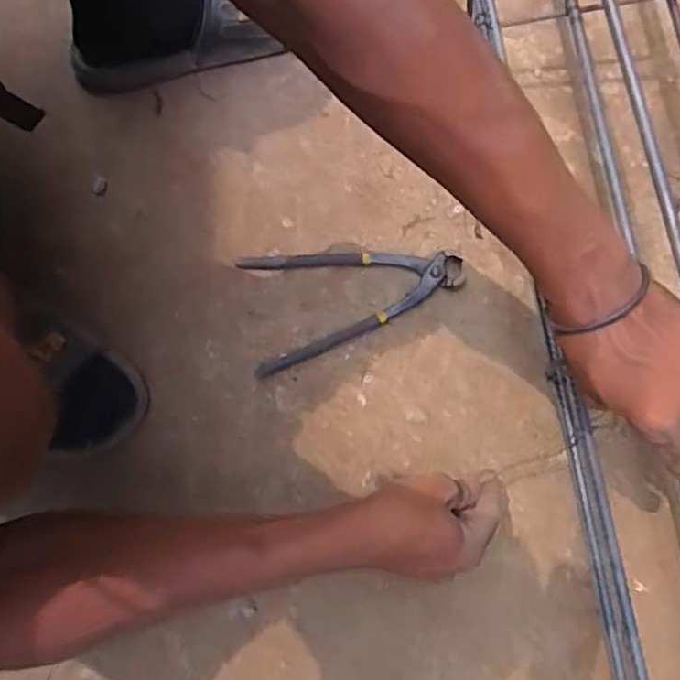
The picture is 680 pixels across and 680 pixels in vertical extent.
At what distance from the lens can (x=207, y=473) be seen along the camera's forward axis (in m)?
0.58

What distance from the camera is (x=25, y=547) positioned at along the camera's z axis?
39.3 centimetres

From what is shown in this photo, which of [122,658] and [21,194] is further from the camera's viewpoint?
[21,194]

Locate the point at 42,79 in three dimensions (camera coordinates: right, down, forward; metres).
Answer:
(-0.315, -0.277, 0.663)

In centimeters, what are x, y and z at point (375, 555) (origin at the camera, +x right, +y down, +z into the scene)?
(2.4, 14.2, 43.2)

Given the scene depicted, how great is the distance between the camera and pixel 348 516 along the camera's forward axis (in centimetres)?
43.3

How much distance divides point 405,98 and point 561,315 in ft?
0.50

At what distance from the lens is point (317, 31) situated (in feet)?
0.86

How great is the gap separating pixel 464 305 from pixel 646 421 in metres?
0.28

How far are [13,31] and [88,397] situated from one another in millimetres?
415

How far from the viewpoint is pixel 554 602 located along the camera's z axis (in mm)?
562

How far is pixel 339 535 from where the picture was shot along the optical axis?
1.395 feet

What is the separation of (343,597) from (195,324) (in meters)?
0.28

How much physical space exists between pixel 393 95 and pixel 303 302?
34.9 centimetres

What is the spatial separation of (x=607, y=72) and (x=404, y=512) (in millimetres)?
491

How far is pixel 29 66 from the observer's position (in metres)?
0.67

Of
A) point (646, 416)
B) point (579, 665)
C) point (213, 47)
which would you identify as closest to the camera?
point (646, 416)

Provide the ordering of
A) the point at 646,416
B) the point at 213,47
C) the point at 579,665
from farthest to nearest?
the point at 213,47
the point at 579,665
the point at 646,416

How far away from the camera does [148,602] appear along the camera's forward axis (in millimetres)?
389

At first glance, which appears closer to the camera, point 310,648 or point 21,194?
point 310,648

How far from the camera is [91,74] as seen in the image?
0.63 metres

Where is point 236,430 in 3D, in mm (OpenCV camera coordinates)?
(-93, 81, 587)

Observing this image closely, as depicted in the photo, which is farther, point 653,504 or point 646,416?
point 653,504
